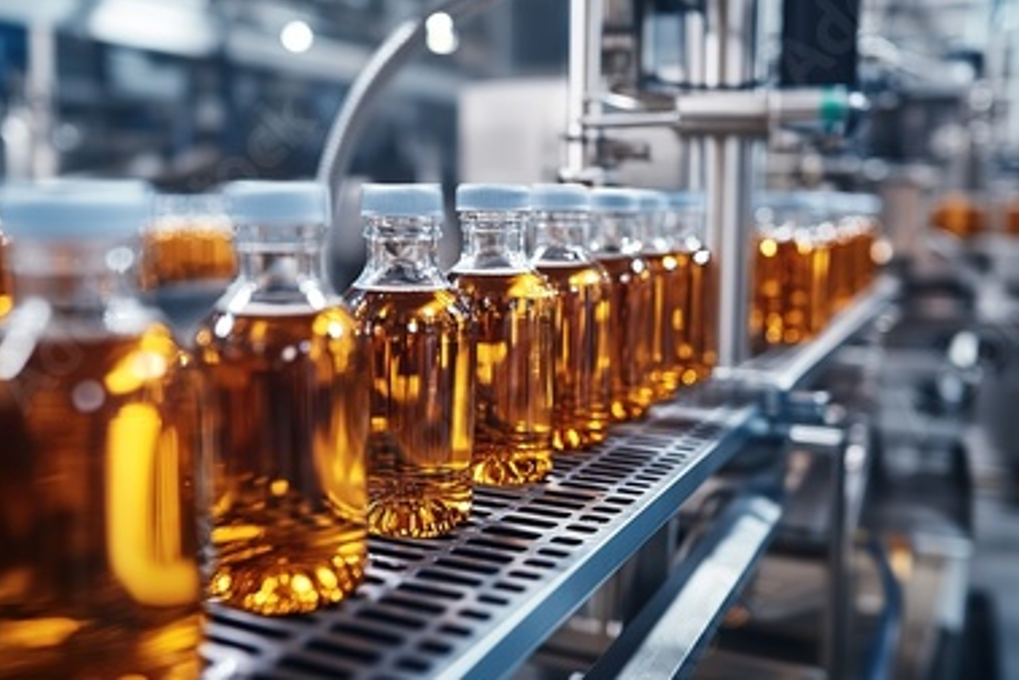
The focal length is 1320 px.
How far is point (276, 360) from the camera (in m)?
0.416
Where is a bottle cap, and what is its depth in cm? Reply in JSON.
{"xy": [74, 209], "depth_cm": 35.1}
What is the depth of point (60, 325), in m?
0.367
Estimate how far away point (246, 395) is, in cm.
41.7
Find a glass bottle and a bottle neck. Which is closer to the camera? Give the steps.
Glass bottle: at (284, 414), depth ≈ 41.7 cm
Bottle neck: at (76, 273), depth ≈ 36.8 cm
Compare the depths: 36.8 < 41.7
Closer: bottle neck
